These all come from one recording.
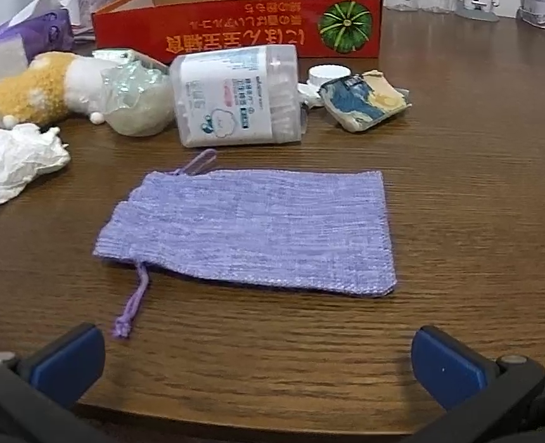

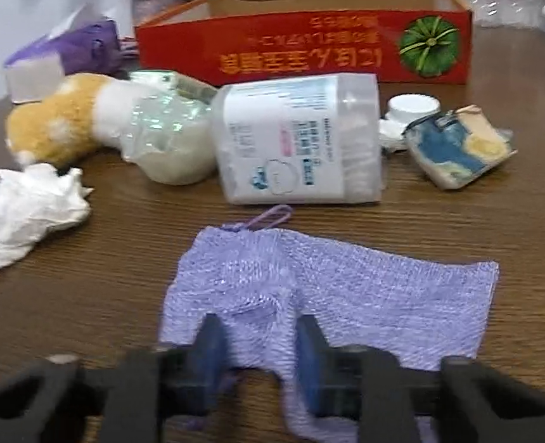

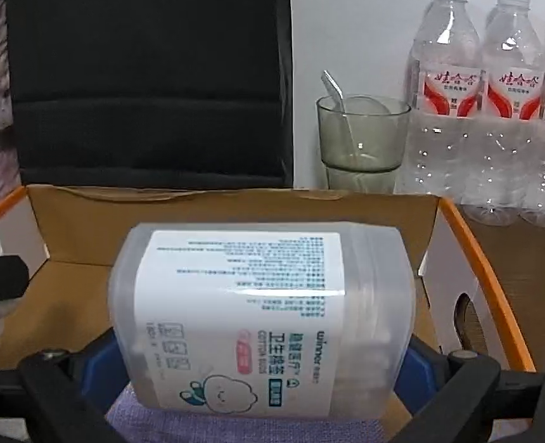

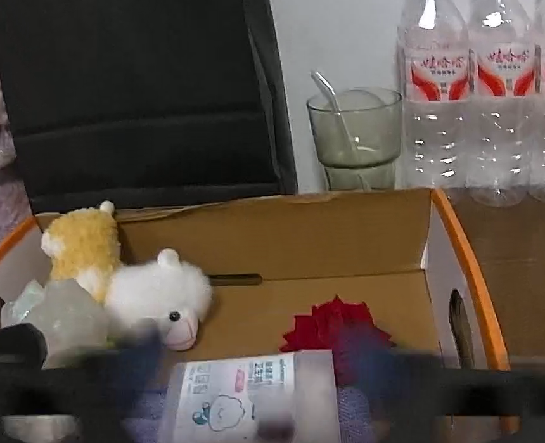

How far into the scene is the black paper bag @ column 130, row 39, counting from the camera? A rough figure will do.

about 35 cm

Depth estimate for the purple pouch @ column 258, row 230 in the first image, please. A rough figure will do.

about 24 cm

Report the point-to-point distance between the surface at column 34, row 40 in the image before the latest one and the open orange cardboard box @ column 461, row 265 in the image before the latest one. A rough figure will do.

about 39 cm

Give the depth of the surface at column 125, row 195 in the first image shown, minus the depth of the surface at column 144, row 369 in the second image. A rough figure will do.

20 cm

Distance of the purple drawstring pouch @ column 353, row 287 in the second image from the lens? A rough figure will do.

about 19 cm

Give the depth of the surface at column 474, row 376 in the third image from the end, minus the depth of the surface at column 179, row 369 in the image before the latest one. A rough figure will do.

-3 cm

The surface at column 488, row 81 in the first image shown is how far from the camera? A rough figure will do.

about 44 cm

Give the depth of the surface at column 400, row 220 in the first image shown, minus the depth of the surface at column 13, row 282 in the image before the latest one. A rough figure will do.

11 cm

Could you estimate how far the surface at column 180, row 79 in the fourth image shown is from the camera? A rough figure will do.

about 36 cm

